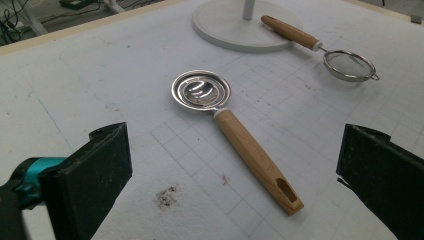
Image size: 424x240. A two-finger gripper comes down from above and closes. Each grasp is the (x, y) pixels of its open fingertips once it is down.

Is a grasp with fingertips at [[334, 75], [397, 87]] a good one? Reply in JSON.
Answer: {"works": false, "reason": "finger_hits_object"}

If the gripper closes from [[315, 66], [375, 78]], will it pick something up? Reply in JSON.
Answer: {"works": true}

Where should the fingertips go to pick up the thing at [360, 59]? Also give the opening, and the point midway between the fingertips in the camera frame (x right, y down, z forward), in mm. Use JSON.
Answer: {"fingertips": [[315, 63], [374, 80]], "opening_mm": 86, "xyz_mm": [200, -73, 326]}

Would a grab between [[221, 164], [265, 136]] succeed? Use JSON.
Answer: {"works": true}

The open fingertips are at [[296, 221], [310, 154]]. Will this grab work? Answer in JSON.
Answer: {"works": false, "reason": "slips"}

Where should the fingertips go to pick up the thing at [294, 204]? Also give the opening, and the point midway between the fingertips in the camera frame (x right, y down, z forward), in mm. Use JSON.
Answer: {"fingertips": [[234, 167], [267, 149]], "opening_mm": 42, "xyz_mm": [40, 39, 218]}

